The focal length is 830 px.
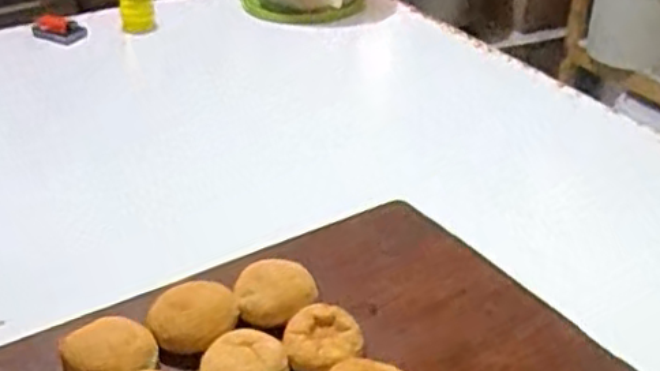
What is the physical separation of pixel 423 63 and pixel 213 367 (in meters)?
0.953

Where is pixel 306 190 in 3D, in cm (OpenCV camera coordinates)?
(-5.8, 1.1, 192.5)

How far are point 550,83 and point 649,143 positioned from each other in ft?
0.717

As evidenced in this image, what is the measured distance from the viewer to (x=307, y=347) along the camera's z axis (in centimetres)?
82.5

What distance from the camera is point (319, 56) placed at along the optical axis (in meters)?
1.676

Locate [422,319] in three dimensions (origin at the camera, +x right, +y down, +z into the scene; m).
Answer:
(0.098, 0.145, 0.904)

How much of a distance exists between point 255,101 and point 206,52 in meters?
0.168

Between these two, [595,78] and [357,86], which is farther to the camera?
[595,78]

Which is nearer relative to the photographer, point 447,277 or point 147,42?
point 447,277

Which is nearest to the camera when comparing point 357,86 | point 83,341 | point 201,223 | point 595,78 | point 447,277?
point 83,341

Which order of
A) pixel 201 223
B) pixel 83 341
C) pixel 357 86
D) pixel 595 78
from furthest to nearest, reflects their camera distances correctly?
pixel 595 78 > pixel 201 223 > pixel 357 86 > pixel 83 341

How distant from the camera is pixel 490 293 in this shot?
0.939 m

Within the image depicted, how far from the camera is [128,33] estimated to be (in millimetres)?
1584

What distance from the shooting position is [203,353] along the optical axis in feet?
2.720

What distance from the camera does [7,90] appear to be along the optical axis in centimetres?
157.8

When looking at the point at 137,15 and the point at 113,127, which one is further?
the point at 113,127

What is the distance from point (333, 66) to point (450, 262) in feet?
2.580

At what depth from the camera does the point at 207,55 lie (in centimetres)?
171.3

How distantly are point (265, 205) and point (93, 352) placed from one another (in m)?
1.169

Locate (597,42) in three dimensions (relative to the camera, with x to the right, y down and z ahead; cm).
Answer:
(78.6, -42.2, 255.4)

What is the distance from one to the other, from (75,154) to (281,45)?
49.9cm

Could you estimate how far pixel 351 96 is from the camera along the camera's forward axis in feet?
5.647

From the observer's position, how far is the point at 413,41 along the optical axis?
5.324 feet
